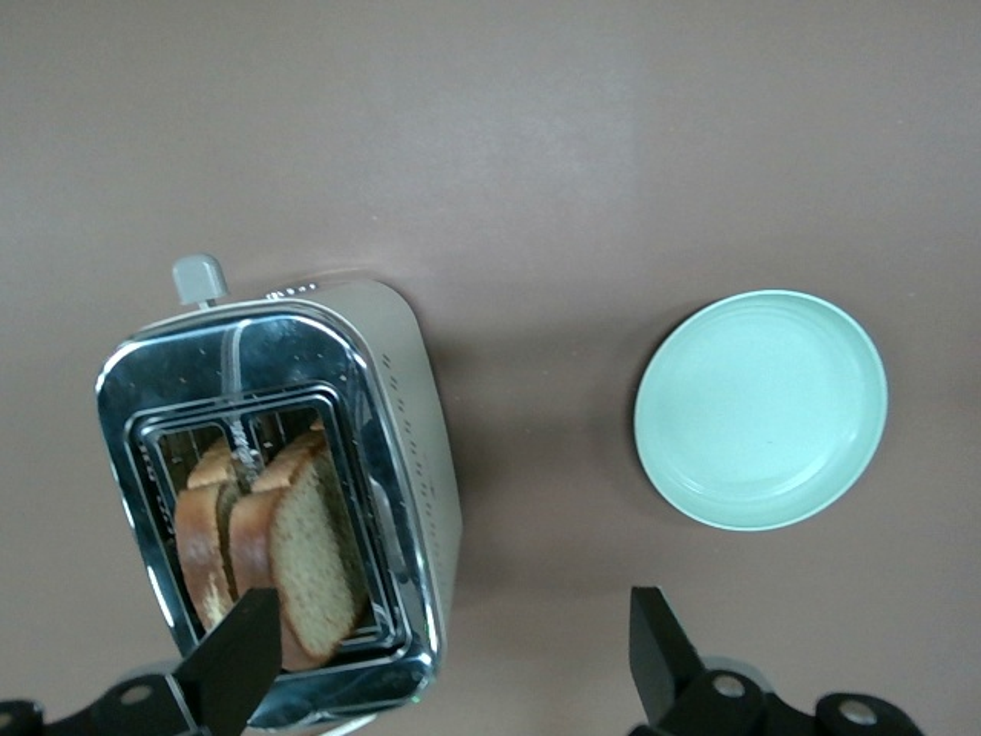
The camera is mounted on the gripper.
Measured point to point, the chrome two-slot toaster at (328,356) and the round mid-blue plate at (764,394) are 35.8cm apart.
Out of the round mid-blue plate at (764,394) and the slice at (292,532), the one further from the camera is the round mid-blue plate.
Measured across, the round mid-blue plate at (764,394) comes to 20.1cm.
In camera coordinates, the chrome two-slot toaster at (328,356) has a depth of 29.5cm.
